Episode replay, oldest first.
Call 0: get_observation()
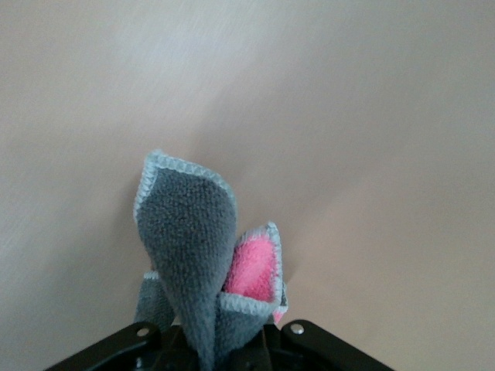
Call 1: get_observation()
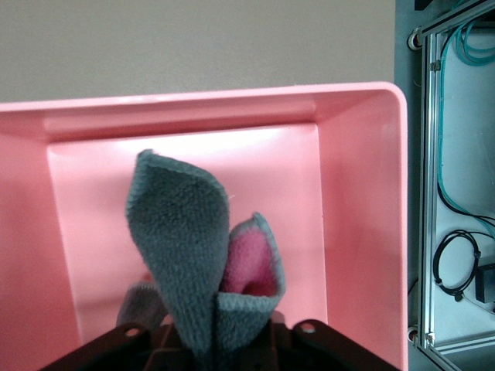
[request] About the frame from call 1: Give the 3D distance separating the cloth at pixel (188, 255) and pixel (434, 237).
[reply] 39 inches.
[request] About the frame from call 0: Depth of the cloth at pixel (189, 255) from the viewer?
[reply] 4 inches.
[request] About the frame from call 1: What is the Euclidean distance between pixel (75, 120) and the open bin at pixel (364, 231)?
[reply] 8 inches.
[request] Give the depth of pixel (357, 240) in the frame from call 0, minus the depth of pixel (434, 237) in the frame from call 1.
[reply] -26 inches.
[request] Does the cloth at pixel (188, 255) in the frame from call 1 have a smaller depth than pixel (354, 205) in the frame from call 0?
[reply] Yes.
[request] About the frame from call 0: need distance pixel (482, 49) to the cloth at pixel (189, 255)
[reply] 10 inches.
